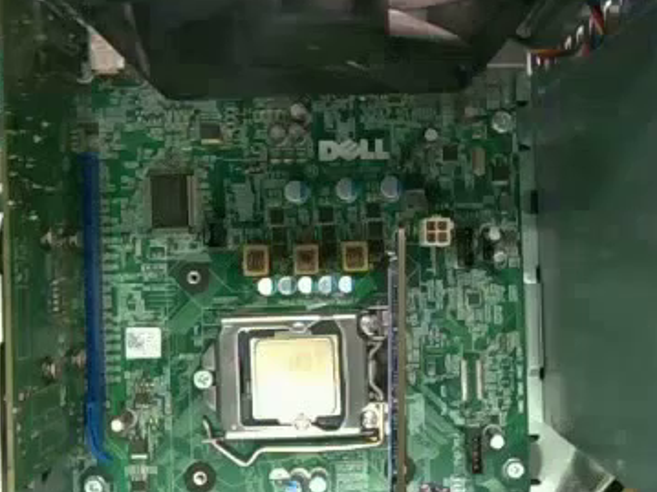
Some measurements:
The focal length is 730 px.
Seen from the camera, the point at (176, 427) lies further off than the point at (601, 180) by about 2.3 inches.
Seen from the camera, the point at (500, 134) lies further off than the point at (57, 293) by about 1.7 inches.
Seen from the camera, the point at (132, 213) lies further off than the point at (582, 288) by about 1.5 inches.
